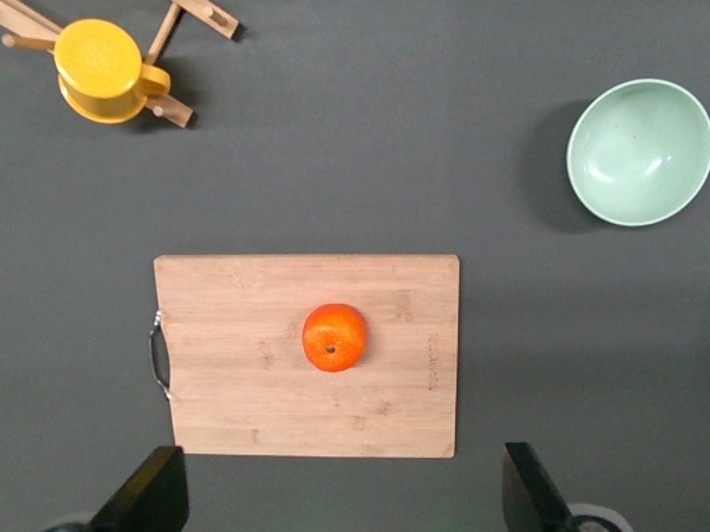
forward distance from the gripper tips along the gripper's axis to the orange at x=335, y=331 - 38.0cm.
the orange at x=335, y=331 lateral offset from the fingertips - 3.6cm left.
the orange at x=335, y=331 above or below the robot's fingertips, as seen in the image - Above.
